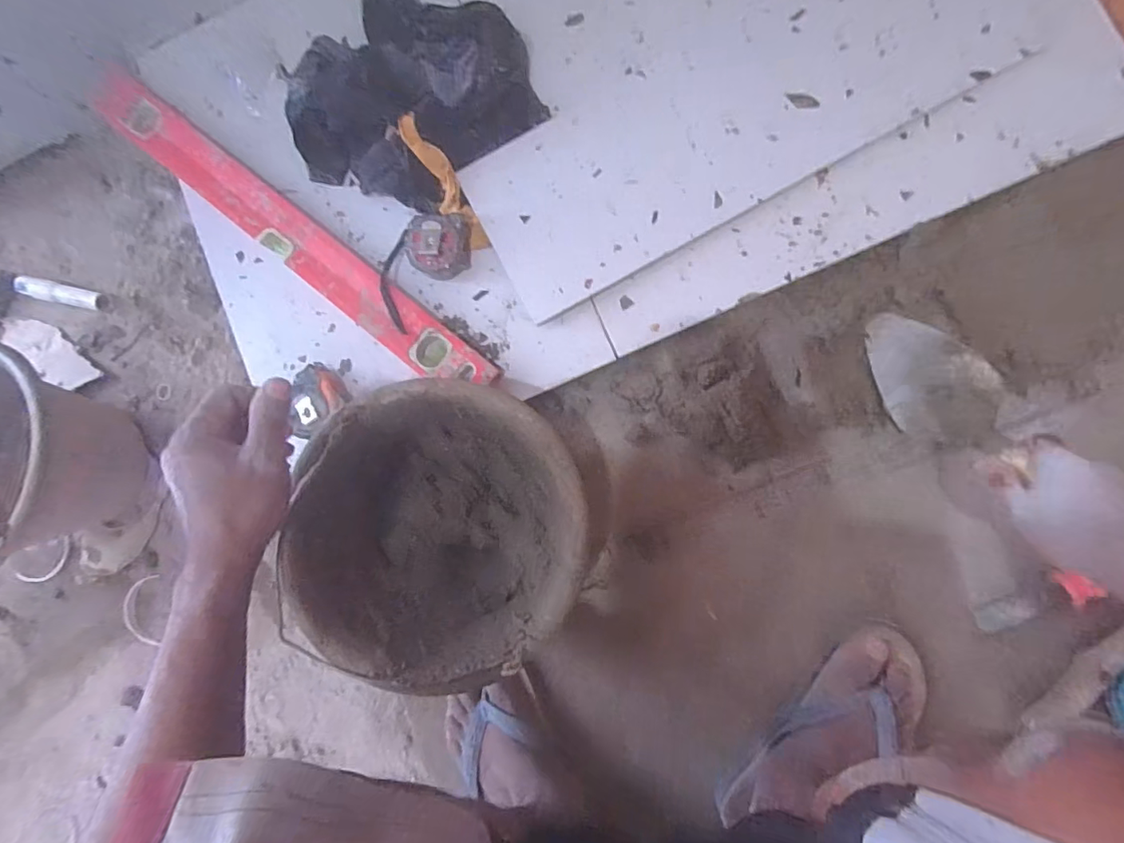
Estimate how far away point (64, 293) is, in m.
0.70
